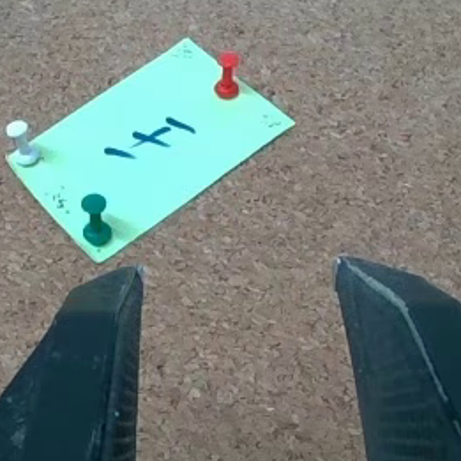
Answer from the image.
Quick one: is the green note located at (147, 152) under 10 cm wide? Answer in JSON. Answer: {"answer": true}
